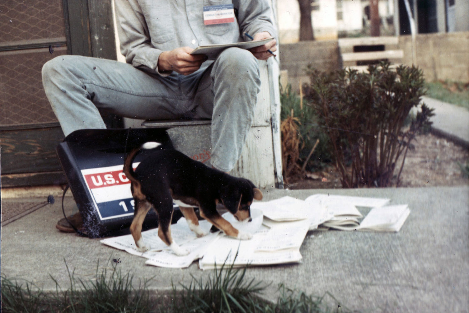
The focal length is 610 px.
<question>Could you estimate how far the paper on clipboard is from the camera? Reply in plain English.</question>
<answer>1.85 metres.</answer>
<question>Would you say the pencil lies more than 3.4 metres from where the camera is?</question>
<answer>No</answer>
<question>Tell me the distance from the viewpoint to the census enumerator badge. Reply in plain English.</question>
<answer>It's roughly 1.99 metres from the lens.</answer>
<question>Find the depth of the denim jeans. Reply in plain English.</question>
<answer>Estimated at 2.07 metres.</answer>
